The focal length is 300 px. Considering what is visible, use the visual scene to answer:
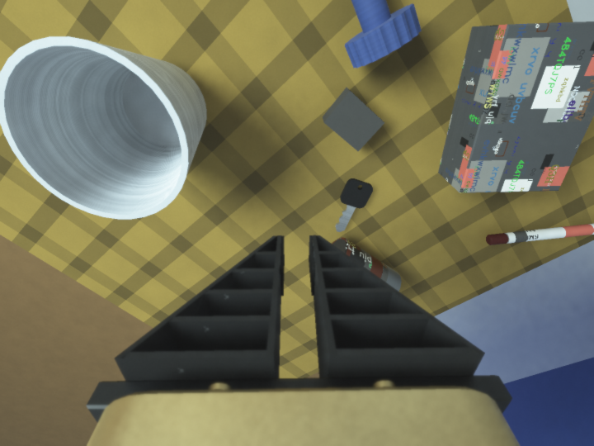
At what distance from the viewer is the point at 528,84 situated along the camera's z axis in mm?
160

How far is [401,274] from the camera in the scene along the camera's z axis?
0.279 meters

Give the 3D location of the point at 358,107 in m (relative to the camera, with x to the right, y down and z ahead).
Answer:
(0.038, -0.072, 0.186)

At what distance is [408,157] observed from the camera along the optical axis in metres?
0.219

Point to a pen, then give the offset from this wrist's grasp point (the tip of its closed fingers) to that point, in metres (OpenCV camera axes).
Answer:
[540,234], offset (0.200, -0.001, 0.122)

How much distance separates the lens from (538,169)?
0.185 m

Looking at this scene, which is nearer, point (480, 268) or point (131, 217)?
point (131, 217)

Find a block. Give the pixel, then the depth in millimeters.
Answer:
[352, 120], 190 millimeters

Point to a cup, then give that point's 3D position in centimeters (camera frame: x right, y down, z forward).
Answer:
(101, 124), at (-11.8, -6.0, 18.2)

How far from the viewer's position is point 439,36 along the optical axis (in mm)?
180

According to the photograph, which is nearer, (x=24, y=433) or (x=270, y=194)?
(x=270, y=194)

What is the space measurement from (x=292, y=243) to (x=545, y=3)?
0.223m

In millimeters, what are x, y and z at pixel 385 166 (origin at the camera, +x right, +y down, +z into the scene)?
(66, -42, 223)

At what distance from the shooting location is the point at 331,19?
176 mm

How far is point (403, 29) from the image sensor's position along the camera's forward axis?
0.485 feet

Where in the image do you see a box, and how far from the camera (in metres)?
[520,107], 0.166 metres

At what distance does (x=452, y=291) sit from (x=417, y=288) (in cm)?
3.5

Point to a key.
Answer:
[353, 200]

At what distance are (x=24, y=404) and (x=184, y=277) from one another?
2102mm

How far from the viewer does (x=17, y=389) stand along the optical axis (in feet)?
5.009

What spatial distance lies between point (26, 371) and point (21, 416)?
1.618 feet

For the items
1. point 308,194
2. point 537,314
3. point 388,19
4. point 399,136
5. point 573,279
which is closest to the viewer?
point 388,19
